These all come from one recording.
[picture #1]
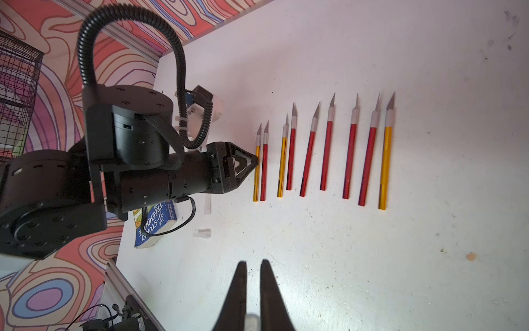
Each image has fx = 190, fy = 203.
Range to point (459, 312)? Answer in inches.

Close to 7.0 inches.

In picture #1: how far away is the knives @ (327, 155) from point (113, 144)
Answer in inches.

That's roughly 10.3 inches.

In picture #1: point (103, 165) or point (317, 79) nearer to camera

Point (103, 165) is nearer the lens.

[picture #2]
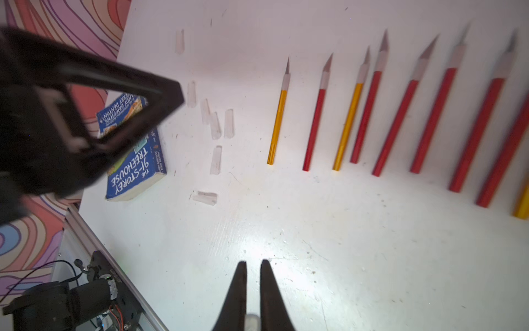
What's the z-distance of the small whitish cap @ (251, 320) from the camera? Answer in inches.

Estimated at 2.4 inches.

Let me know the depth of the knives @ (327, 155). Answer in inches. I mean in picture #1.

Close to 10.8 inches.

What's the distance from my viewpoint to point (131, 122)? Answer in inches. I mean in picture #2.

I'd estimate 4.8 inches.

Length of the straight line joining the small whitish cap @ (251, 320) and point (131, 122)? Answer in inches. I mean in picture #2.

Close to 4.9 inches.

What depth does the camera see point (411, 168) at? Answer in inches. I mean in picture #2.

7.2 inches from the camera.

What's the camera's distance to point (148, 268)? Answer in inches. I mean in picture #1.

Approximately 20.0 inches.

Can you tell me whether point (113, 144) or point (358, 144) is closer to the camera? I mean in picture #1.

Point (113, 144), by the look of it.

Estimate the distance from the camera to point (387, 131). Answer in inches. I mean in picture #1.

Depth: 9.2 inches.

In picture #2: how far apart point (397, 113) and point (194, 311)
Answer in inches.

My estimate is 14.8 inches.

